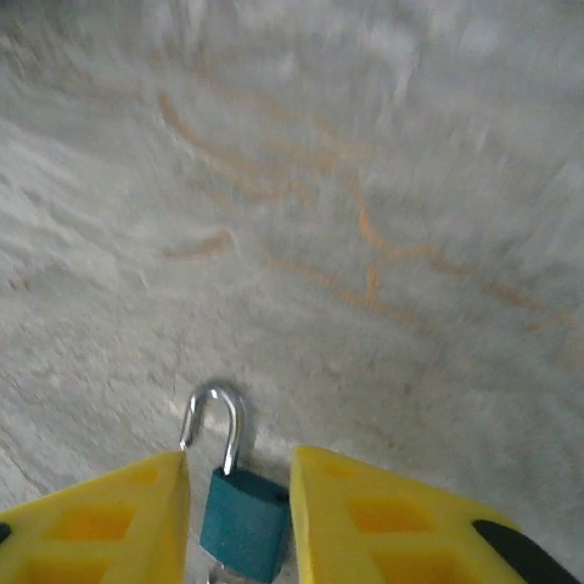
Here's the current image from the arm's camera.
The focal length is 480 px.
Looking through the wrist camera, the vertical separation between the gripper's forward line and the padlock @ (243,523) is 4.1 centimetres down.
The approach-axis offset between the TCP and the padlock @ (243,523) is 2.1 centimetres.
